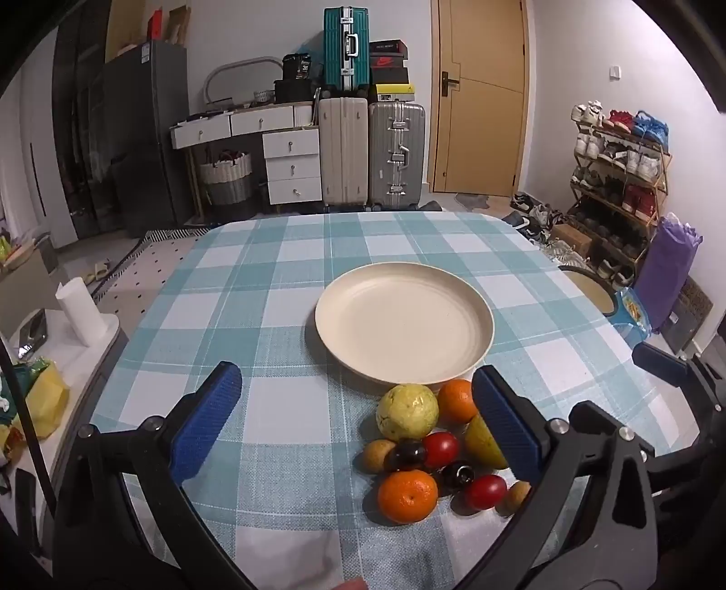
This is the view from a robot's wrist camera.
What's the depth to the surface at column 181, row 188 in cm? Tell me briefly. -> The surface at column 181, row 188 sits 174.8 cm from the camera.
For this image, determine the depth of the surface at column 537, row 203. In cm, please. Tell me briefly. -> From the lens, the surface at column 537, row 203 is about 204.2 cm away.
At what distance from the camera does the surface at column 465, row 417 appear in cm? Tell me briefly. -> In camera coordinates, the surface at column 465, row 417 has a depth of 20.5 cm.
